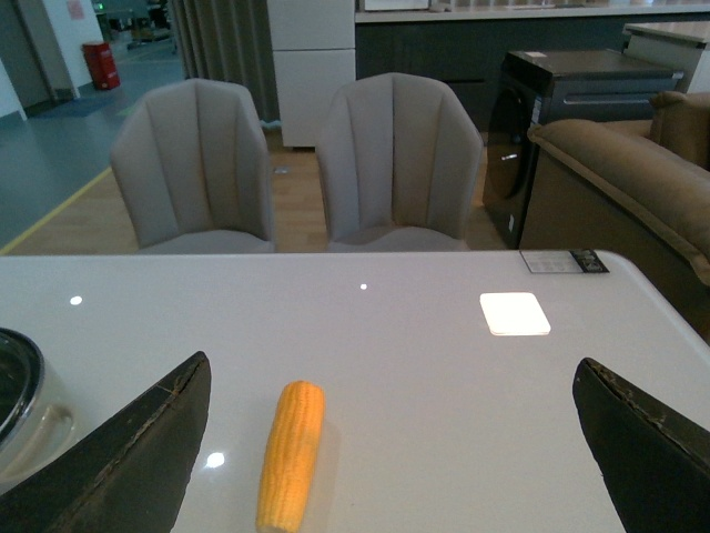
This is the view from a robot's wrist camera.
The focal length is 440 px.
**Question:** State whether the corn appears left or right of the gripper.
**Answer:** left

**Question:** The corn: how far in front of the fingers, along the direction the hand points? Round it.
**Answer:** 20 centimetres

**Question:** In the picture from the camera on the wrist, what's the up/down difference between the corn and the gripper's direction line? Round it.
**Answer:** 28 centimetres down

